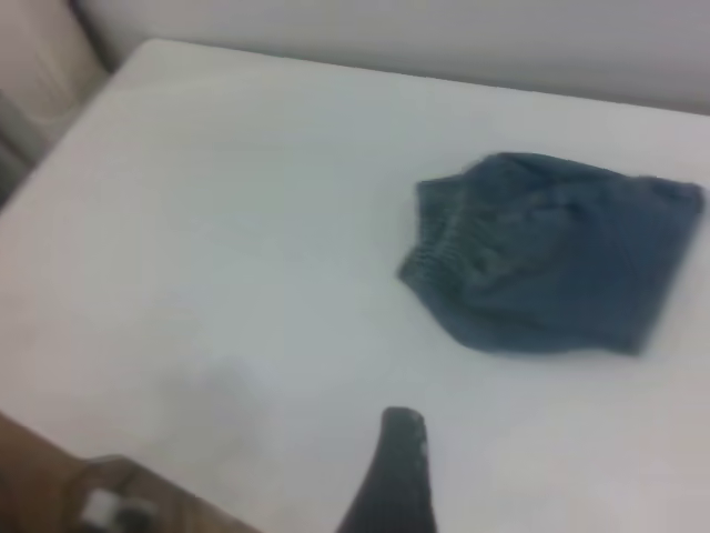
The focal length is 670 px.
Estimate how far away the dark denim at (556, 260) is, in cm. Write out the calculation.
True span ≈ 23.5 cm
Edges: (418, 234), (670, 283)
Span in pixels = √((670 - 418)² + (283 - 234)²) = 257 px
Depth = focal length × true span / span in pixels = 670 × 23.5 / 257 = 61.3 cm
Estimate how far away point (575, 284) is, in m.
0.617
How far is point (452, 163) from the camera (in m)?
0.785
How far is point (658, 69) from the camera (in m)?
0.763
